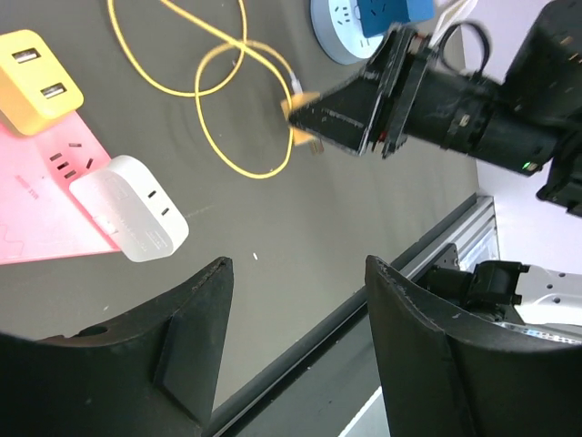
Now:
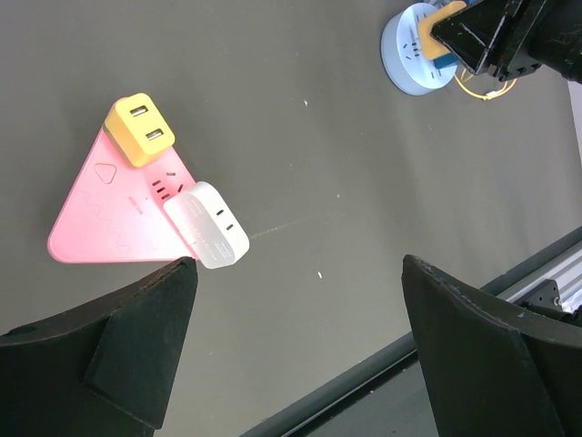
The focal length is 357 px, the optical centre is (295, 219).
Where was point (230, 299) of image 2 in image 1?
[158, 292]
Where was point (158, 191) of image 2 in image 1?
[59, 168]
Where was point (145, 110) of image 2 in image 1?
[37, 55]
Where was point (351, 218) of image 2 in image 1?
[285, 193]
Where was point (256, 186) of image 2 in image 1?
[182, 160]
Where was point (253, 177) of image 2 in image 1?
[177, 150]
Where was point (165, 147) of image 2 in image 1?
[69, 109]
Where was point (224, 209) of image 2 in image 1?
[156, 190]
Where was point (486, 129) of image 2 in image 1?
hidden
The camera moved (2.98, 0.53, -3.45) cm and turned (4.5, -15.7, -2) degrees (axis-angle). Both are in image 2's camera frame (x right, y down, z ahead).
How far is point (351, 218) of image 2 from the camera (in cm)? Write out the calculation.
Same point in image 1: (285, 193)
Lens distortion: small
Corrected for the turn = (285, 193) rotated by (-4.5, 15.7, 2) degrees = (385, 222)
Shift in x = 385 − 351 = 34 px
Pixels from centre = 385 − 295 = 90 px
Depth = (focal length × move right − pixels from centre × move ahead) ÷ shift = (357 × 2.98 − 90 × (-3.45)) ÷ 34 = (1063.86 − (-310.5)) ÷ 34 = 1374.36 ÷ 34 = 40.4 cm
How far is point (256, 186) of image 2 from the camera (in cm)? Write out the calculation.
Same point in image 1: (182, 160)
Lens distortion: small
Corrected for the turn = (182, 160) rotated by (-4.5, 15.7, 2) degrees = (285, 189)
Shift in x = 285 − 256 = 29 px
Pixels from centre = 285 − 295 = -10 px
Depth = (focal length × move right − pixels from centre × move ahead) ÷ shift = (357 × 2.98 − (-10) × (-3.45)) ÷ 29 = (1063.86 − 34.5) ÷ 29 = 1029.36 ÷ 29 = 35.5 cm
